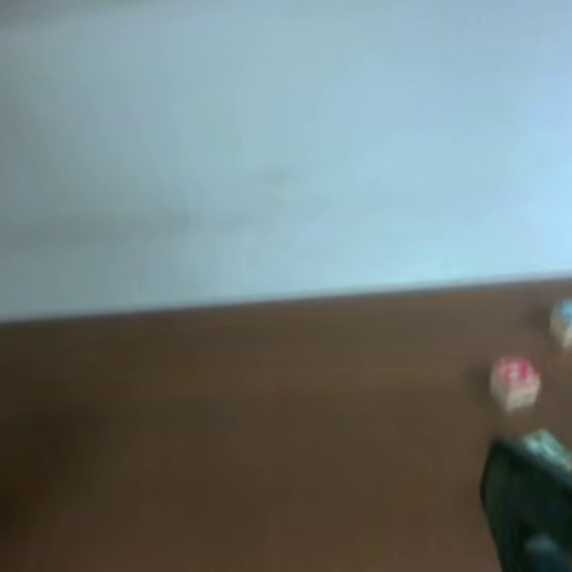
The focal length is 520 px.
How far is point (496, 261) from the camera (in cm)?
60.8
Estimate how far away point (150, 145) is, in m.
0.55
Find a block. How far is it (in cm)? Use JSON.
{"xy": [512, 375], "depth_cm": 47.7}
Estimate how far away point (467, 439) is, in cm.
46.6
